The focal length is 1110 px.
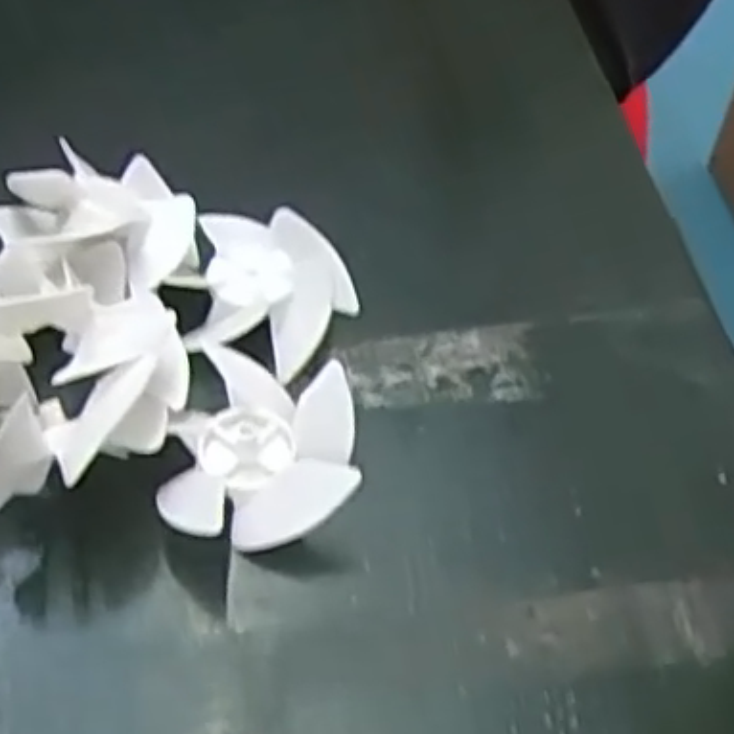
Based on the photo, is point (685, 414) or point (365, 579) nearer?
point (365, 579)

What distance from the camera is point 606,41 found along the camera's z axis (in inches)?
27.54

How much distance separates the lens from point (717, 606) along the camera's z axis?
0.201 m

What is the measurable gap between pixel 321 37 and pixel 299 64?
12 millimetres

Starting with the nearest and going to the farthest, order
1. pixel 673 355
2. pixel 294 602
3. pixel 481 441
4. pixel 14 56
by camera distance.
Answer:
1. pixel 294 602
2. pixel 481 441
3. pixel 673 355
4. pixel 14 56

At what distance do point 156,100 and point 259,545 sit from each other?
8.28 inches

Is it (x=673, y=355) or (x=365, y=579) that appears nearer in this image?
(x=365, y=579)

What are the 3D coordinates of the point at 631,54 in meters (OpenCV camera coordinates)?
(0.171, -0.202, 0.714)

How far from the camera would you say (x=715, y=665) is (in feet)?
0.635

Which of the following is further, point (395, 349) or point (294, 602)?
point (395, 349)

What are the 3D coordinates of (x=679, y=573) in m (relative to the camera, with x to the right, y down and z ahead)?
(0.058, 0.038, 0.205)

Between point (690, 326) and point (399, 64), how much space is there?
16.3 cm

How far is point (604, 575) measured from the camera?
204mm

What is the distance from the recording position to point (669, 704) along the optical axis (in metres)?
0.188

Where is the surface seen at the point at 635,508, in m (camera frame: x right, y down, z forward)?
(0.052, 0.027, 0.214)

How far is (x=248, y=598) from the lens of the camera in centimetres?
19.8

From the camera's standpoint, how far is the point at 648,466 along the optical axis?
0.726 feet

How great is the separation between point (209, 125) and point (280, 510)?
20.9 centimetres

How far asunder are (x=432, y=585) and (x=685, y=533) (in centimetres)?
5.0

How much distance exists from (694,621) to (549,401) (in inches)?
2.10

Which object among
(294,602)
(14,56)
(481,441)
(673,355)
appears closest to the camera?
(294,602)

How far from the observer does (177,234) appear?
9.18 inches

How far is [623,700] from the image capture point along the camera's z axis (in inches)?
7.40
